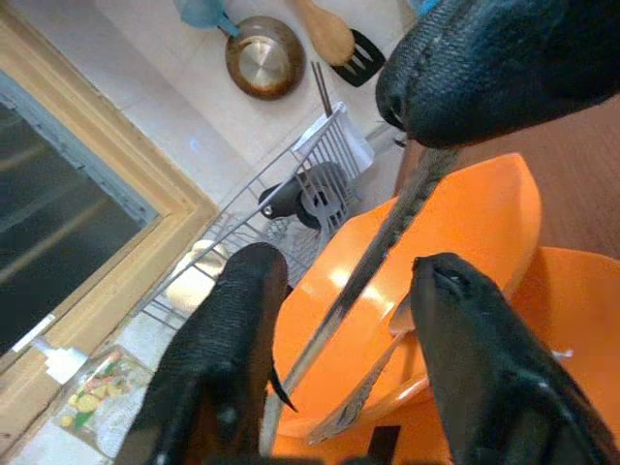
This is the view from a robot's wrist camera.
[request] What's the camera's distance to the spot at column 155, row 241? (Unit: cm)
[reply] 65.7
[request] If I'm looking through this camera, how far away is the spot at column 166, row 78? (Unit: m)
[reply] 0.799
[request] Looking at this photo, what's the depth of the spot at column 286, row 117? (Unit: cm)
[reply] 78.6
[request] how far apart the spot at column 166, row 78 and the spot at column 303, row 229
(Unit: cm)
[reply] 50.2
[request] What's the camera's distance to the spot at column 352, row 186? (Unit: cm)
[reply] 59.1
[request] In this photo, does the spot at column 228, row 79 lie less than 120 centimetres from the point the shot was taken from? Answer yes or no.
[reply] yes
